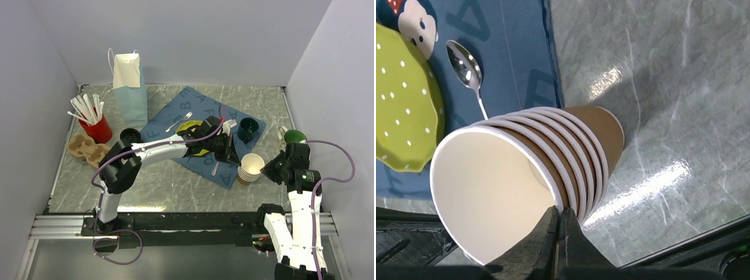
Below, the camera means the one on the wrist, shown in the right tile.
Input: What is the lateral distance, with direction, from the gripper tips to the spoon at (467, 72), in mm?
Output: 107 mm left to line up with the spoon at (467, 72).
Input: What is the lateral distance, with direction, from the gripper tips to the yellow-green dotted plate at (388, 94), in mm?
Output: 241 mm left to line up with the yellow-green dotted plate at (388, 94).
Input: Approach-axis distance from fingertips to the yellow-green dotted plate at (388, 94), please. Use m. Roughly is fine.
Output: Close to 0.26 m.
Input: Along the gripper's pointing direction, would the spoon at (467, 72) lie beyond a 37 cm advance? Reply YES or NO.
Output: NO.
